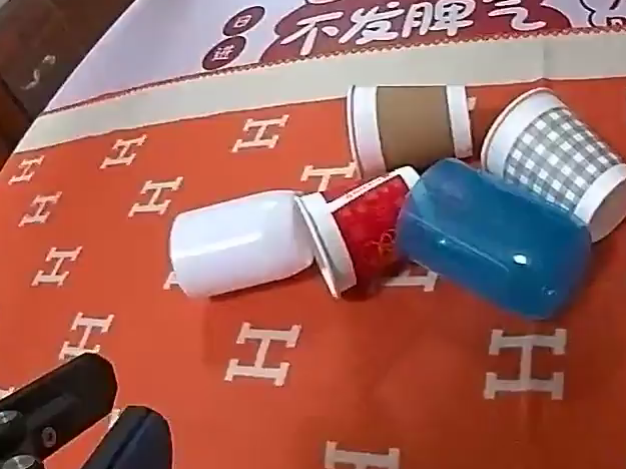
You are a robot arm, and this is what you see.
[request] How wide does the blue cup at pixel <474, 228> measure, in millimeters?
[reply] roughly 68 millimeters
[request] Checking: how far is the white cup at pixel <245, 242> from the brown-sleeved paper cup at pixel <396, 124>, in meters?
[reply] About 0.134 meters, straight-line.
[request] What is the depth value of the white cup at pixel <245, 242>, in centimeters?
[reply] Approximately 40.9 centimeters.
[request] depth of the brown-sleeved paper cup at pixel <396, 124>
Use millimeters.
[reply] It's about 431 millimeters away.
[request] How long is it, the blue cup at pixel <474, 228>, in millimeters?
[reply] It measures roughly 115 millimeters.
